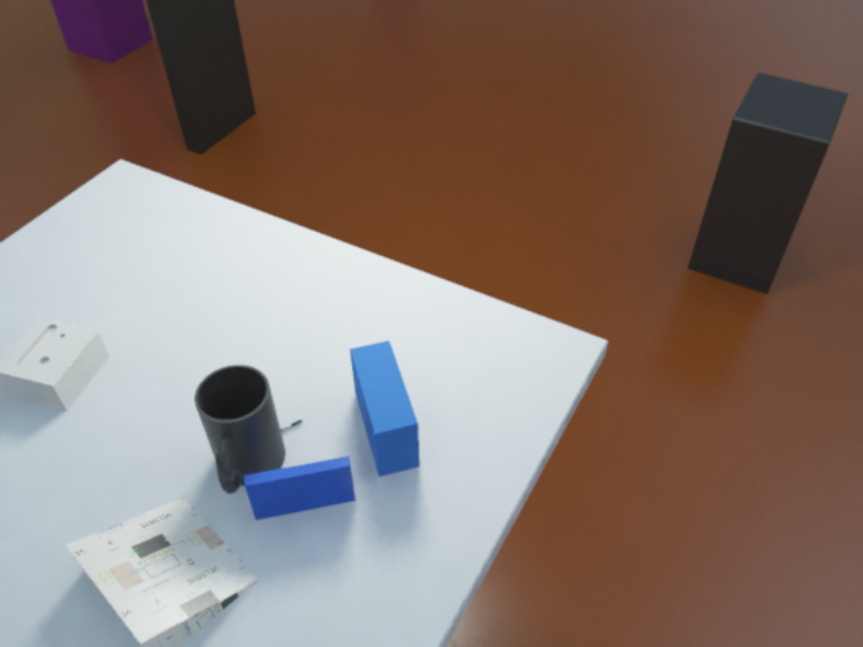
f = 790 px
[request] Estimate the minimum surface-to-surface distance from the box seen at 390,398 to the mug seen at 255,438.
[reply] 0.09 m.
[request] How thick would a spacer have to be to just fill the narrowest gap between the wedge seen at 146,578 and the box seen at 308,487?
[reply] 0.04 m.
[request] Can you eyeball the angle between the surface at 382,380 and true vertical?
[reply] 90°.
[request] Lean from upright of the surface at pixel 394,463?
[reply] 0°.
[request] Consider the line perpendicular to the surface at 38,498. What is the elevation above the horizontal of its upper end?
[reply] 90°.
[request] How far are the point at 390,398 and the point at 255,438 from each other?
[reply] 0.14 m.
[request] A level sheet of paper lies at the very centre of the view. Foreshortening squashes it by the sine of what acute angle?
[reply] 46°.
